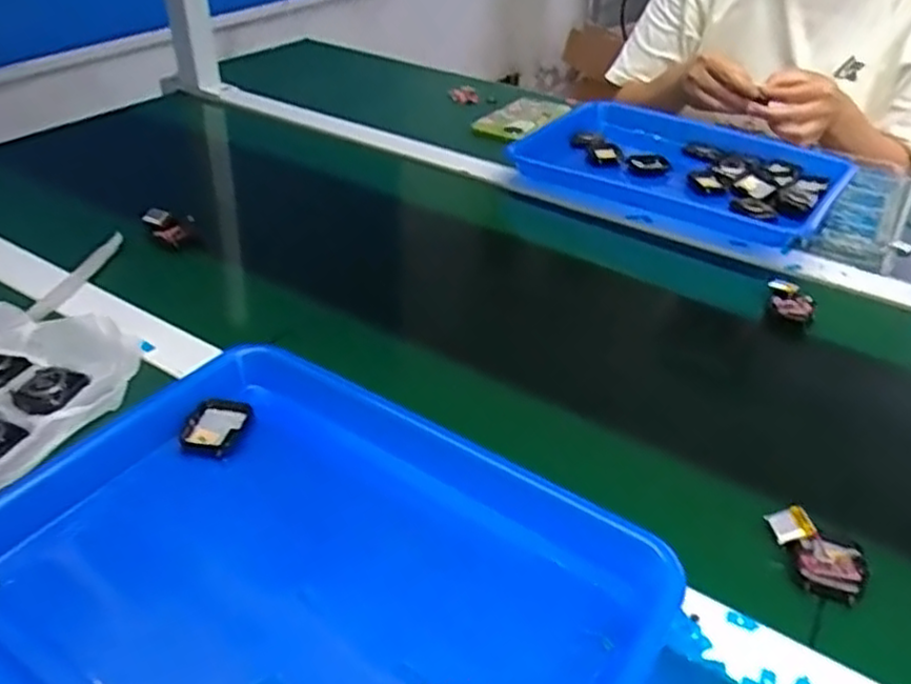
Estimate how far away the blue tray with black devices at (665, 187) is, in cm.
83.2
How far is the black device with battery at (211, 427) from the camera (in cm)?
48.4
